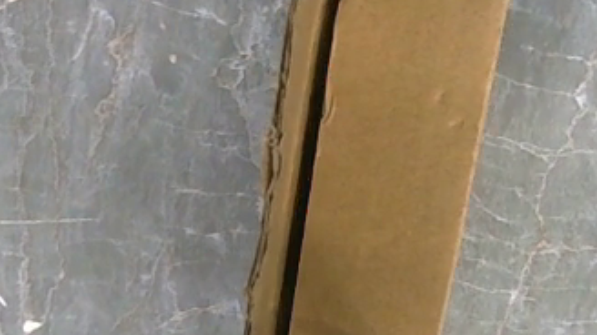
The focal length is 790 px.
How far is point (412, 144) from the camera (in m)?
0.144
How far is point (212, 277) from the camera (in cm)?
29.5
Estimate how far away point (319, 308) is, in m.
0.151
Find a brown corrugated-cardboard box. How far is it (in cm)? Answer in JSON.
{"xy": [395, 26], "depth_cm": 13.9}
